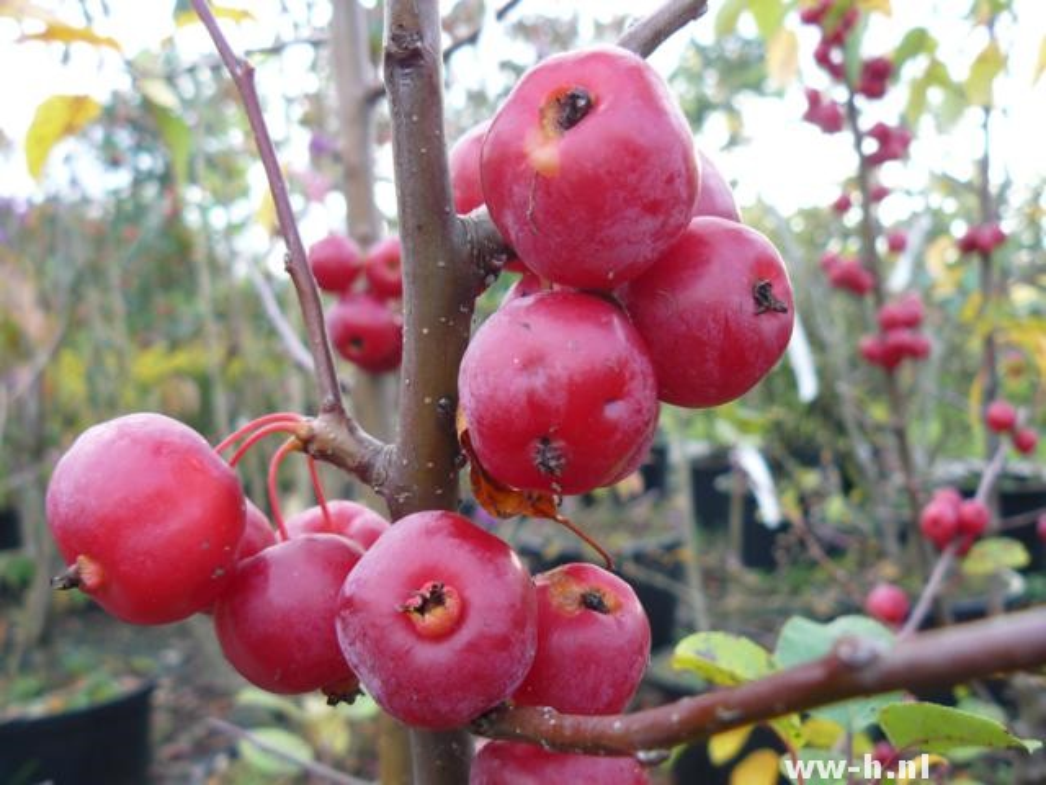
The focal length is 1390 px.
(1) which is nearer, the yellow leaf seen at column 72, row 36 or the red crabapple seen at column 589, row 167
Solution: The red crabapple
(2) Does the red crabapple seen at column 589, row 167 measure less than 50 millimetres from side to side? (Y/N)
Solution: Y
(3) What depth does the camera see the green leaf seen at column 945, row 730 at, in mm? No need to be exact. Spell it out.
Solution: Two hundred thirty-three millimetres
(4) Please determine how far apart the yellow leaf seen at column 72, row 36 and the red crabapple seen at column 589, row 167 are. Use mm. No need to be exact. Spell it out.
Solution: Two hundred twenty millimetres
